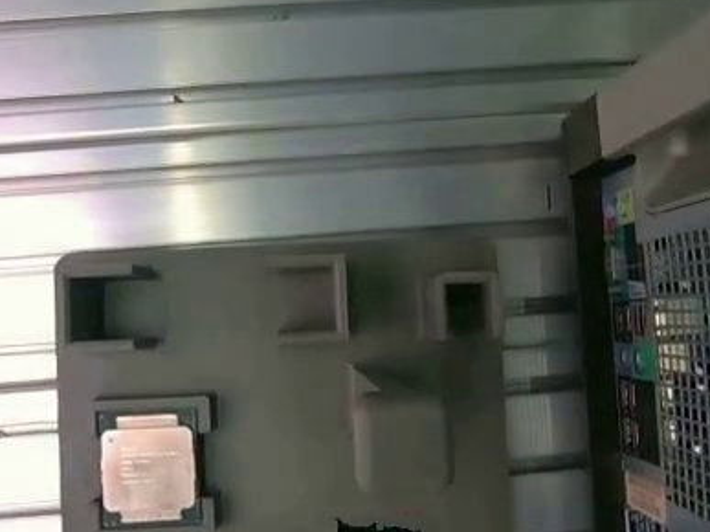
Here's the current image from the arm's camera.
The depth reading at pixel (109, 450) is 0.331 m.
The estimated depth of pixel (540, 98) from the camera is 0.377 m.
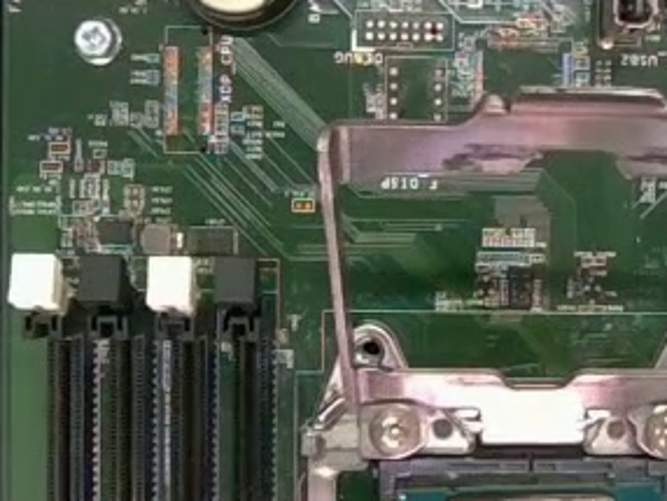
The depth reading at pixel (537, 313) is 0.159 m.
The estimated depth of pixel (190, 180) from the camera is 0.165 m.
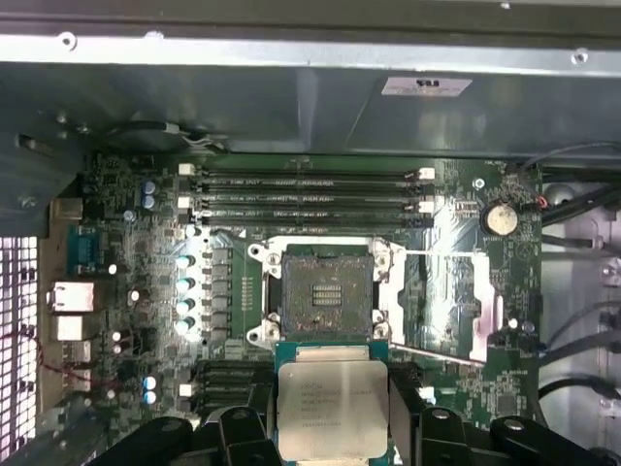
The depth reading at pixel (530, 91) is 0.126 m.
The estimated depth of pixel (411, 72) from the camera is 0.107 m.
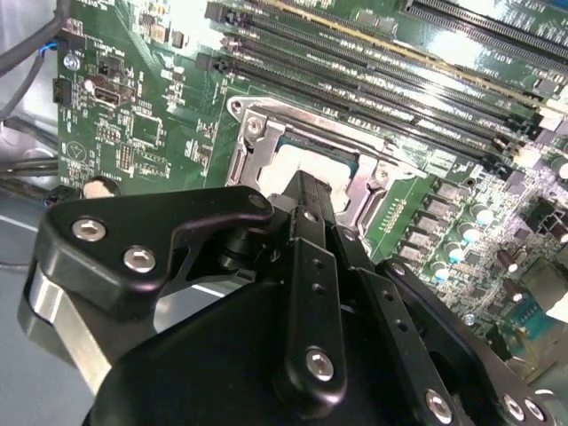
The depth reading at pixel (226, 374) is 0.063 m.
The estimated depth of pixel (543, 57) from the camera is 0.143 m.
